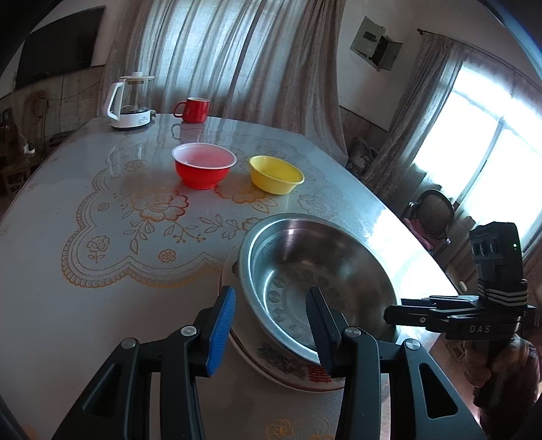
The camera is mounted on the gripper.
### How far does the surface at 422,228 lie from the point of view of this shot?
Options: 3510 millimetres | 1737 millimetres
1737 millimetres

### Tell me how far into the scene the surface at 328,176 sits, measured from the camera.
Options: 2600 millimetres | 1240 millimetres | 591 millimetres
591 millimetres

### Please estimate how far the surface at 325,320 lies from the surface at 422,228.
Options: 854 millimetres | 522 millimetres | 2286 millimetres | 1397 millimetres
2286 millimetres

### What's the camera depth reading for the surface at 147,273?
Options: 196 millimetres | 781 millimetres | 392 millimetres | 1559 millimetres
196 millimetres

